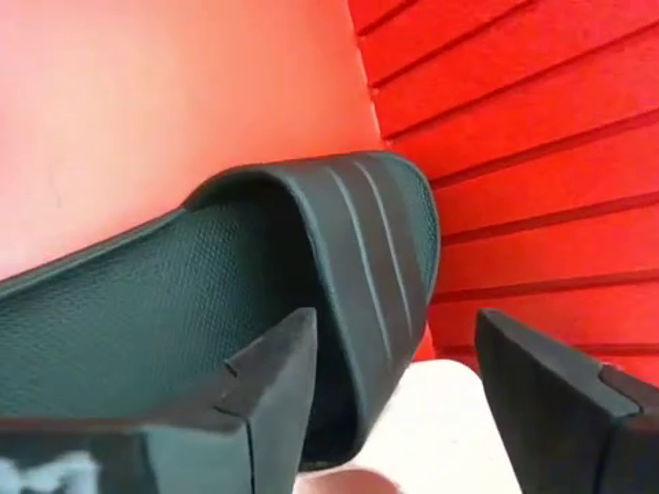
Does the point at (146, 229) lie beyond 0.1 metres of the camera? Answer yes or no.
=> Yes.
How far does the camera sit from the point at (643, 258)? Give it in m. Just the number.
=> 0.18
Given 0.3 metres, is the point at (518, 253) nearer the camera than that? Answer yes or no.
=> Yes.
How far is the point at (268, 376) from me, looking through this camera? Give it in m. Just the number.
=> 0.07
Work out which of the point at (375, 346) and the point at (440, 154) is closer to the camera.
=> point at (375, 346)
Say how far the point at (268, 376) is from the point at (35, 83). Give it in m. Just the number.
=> 0.13
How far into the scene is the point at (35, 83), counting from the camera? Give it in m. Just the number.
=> 0.15
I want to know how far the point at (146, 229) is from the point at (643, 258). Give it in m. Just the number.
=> 0.19
